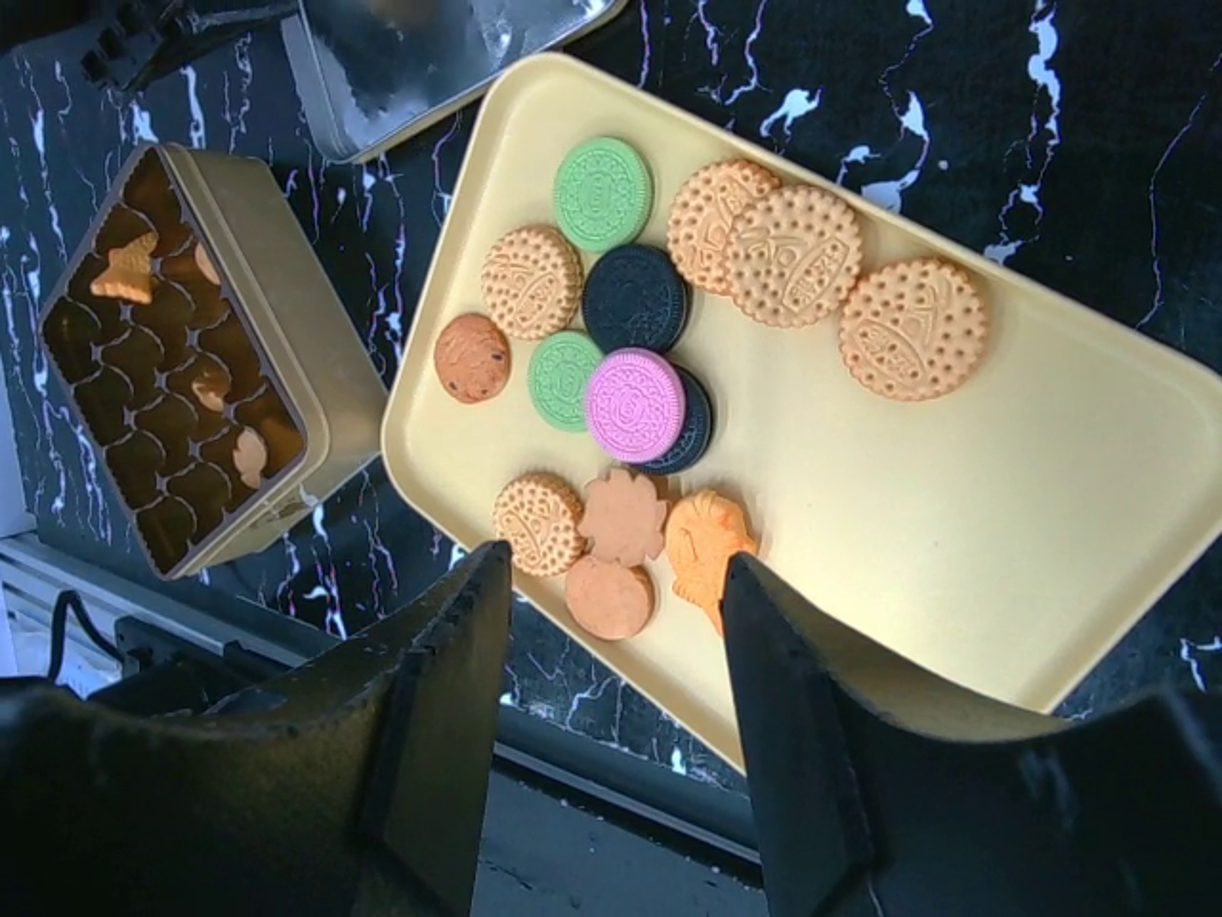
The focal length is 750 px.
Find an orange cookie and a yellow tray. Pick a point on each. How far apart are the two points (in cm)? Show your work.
Orange cookie: at (913, 323), depth: about 24.7 cm
Yellow tray: at (995, 526), depth: about 25.7 cm
Gap across the image: about 7.5 cm
Depth gap = 25.7 - 24.7 = 1.0 cm
Distance = sqrt(gap across the image^2 + depth gap^2) = sqrt(7.5^2 + 1.0^2) = 7.6 cm
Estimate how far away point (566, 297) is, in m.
0.31
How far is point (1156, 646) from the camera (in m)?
0.24
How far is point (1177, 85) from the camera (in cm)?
21.3
